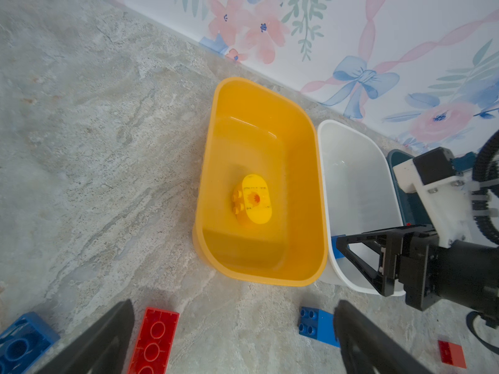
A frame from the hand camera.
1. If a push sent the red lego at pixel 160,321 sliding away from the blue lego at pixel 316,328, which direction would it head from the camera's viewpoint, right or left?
left
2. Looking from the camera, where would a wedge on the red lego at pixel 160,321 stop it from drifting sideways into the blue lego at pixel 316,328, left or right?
right
